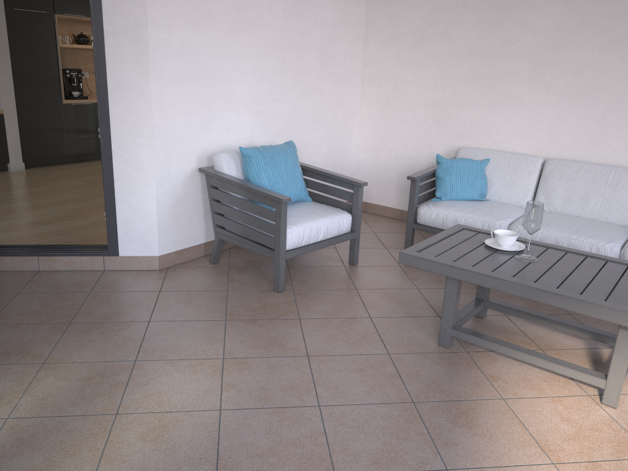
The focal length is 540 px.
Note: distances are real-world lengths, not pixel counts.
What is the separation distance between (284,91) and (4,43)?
4.26 m

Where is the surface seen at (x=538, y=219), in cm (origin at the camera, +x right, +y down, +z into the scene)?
(107, -8, 258)

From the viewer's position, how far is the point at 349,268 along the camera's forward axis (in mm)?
3770

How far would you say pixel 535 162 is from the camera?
3.99m

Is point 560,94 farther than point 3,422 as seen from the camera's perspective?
Yes

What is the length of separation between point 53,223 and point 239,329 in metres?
2.79

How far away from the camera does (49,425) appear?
2.04 metres

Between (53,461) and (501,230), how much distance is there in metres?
2.29

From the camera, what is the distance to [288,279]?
11.6 ft

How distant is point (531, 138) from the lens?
13.7 feet

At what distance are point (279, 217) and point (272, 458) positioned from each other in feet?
5.05

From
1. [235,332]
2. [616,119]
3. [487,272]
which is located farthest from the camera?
[616,119]

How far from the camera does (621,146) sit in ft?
12.5

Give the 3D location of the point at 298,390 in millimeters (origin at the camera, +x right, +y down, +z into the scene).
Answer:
(-67, 667, 2332)

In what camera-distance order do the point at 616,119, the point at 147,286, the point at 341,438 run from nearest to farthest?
1. the point at 341,438
2. the point at 147,286
3. the point at 616,119

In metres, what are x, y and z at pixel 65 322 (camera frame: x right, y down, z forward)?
(-1.30, 0.45, 2.84)

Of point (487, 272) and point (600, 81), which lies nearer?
point (487, 272)

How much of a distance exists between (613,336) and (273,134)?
2.65 metres

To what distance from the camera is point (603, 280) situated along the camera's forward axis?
2440 mm

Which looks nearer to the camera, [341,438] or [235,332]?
[341,438]

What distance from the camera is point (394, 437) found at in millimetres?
2064

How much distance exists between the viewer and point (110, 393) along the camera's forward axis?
7.40ft

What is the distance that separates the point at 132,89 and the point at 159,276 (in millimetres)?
1158
